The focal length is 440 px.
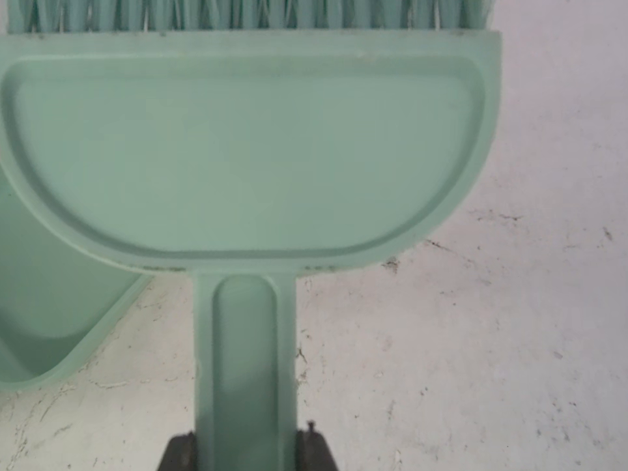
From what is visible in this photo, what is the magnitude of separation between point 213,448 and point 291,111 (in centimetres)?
6.9

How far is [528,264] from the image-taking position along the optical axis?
0.239m

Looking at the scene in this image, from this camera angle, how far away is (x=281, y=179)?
9.6cm

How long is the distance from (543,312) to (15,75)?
235mm

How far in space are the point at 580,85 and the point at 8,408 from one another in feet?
1.201

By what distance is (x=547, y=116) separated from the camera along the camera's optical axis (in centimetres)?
26.3

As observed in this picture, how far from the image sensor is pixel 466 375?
0.226m

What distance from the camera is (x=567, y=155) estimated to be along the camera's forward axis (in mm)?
256

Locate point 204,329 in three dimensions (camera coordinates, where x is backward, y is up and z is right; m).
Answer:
(-0.093, -0.019, -0.024)

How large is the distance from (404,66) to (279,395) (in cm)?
7.2

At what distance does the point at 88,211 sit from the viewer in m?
0.090

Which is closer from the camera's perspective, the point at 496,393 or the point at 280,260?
the point at 280,260

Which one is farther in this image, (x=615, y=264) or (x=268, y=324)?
(x=615, y=264)

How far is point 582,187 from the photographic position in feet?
0.819

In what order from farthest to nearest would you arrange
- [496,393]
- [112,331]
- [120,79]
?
1. [112,331]
2. [496,393]
3. [120,79]

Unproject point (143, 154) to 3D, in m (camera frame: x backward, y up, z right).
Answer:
(-0.091, 0.017, -0.038)

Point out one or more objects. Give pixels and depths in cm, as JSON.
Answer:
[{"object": "mint-green brush", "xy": [241, 146], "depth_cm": 9.4}]

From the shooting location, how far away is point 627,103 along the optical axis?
0.262 m
